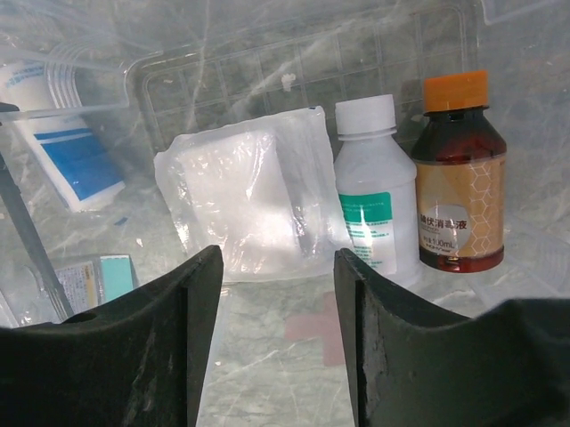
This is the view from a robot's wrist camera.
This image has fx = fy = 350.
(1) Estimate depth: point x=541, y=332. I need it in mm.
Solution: 32 mm
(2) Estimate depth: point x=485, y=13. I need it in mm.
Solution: 184 mm
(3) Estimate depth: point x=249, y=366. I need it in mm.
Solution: 261 mm
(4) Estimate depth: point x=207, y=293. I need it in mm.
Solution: 126 mm
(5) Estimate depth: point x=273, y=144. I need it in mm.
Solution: 168 mm
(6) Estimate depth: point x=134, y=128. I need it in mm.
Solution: 209 mm
